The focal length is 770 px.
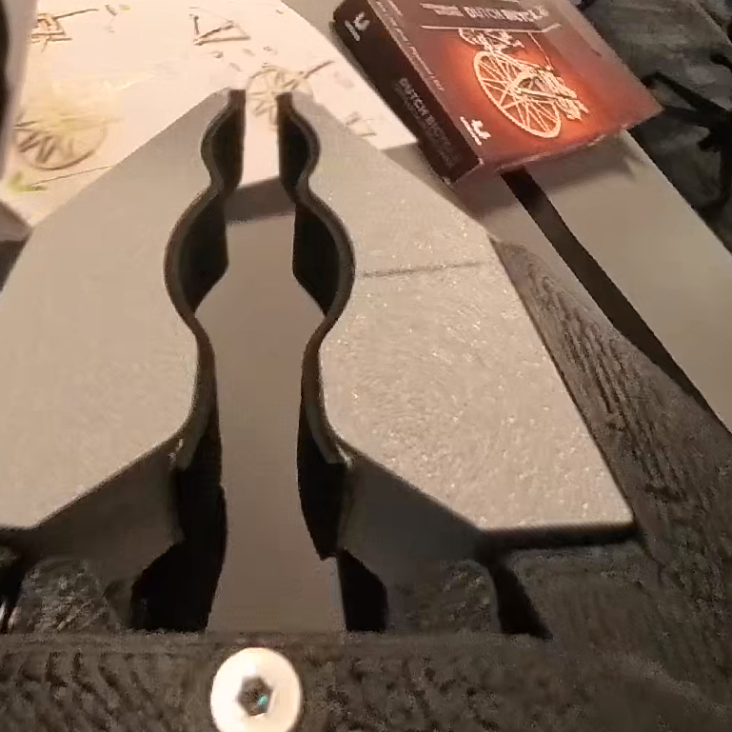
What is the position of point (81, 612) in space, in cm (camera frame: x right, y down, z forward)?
(-2.2, 1.8, 6.2)

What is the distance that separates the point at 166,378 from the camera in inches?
3.11

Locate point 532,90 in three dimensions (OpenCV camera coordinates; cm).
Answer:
(8.0, -13.3, 36.0)

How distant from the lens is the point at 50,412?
7.5cm

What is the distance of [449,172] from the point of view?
301mm

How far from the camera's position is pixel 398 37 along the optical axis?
0.977ft

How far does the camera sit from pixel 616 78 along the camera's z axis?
17.03 inches

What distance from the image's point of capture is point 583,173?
1.292 feet

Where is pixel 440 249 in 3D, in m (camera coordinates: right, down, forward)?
(0.009, -0.015, 0.096)

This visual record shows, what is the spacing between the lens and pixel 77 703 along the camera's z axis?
2.18 inches

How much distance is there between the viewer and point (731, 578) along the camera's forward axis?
0.071 meters

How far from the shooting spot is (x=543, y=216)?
0.345 metres
